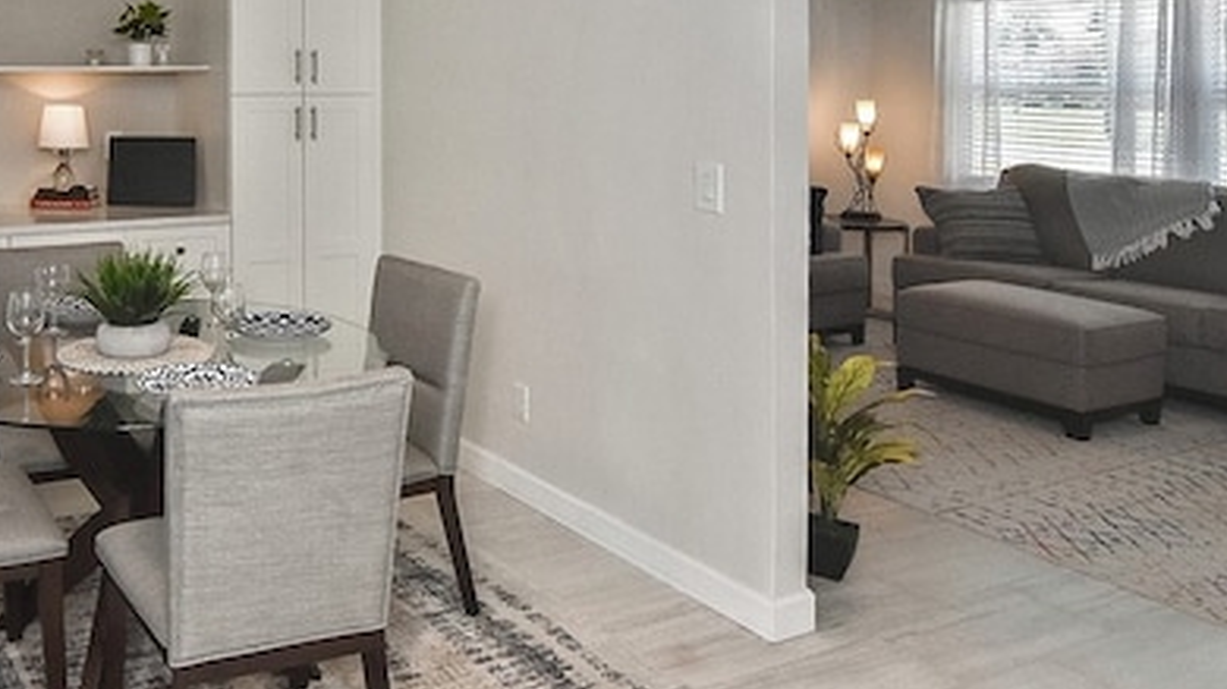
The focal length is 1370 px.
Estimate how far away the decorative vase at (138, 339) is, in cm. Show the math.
Opposite edges: (94, 341), (173, 338)
Actual size ~ 18.9 cm
Size in pixels = sqrt((173 - 94)**2 + (341 - 338)**2) = 79 px
Distance = focal length * actual size / size in pixels = 1370 * 18.9 / 79 = 327.8 cm
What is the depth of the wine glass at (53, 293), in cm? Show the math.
Opposite edges: (49, 264), (64, 332)
Actual size ~ 18.9 cm
Size in pixels = sqrt((64 - 49)**2 + (332 - 264)**2) = 70 px
Distance = focal length * actual size / size in pixels = 1370 * 18.9 / 70 = 369.9 cm
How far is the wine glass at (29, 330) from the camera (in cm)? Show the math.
Opposite edges: (26, 287), (26, 385)
Actual size ~ 23.8 cm
Size in pixels = 385 - 287 = 98 px
Distance = focal length * actual size / size in pixels = 1370 * 23.8 / 98 = 332.7 cm
